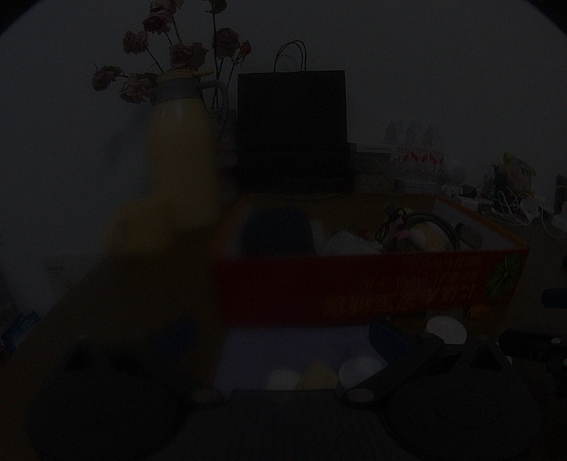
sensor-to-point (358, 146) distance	0.51 m
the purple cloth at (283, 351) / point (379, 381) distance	0.14 m
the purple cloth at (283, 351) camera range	0.19 m
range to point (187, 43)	0.52 m
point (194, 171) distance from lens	0.43 m
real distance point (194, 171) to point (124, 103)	0.47 m
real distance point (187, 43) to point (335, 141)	0.51 m
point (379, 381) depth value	0.07 m
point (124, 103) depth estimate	0.58 m
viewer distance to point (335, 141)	0.55 m
